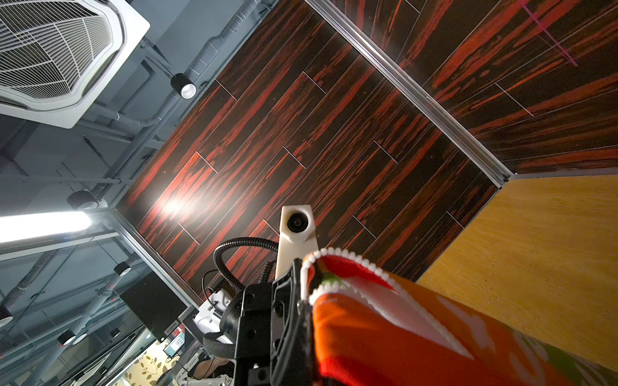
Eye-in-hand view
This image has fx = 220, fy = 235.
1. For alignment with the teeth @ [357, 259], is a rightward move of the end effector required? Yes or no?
Yes
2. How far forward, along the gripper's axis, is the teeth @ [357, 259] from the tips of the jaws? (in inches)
0.9
